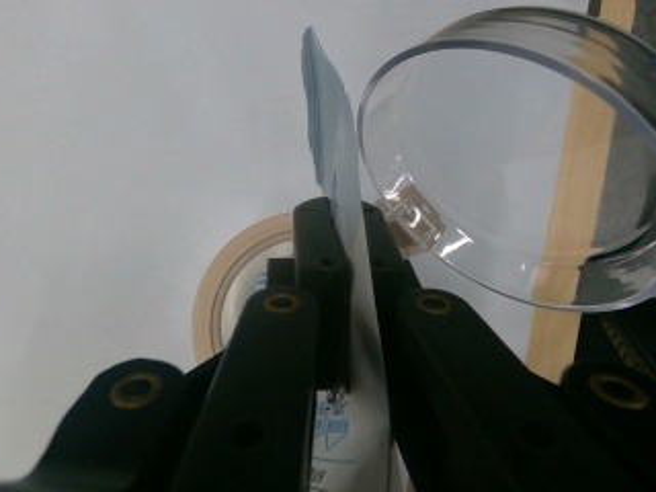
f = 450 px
Operator: distance camera the spot at pixel <431, 404>
Robot: 0.066 meters
Operator: What's the additional depth of the spot at pixel <214, 62> compared with the tape roll @ <222, 285>?
Robot: 0.097 meters
Operator: What distance is the spot at pixel <101, 447> from the camera at?
Robot: 0.050 meters
